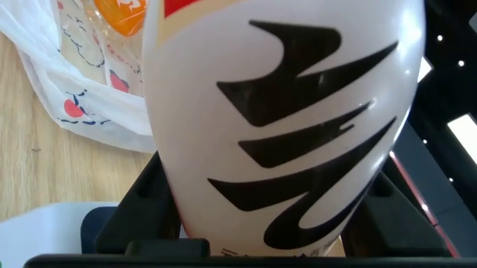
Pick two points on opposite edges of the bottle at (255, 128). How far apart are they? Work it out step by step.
Real size ≈ 6.5 cm
Edges: (152, 128), (402, 128)
Size in the image = 402 − 152 = 250 px
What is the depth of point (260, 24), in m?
0.047
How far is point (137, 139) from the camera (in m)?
0.218
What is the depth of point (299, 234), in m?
0.072
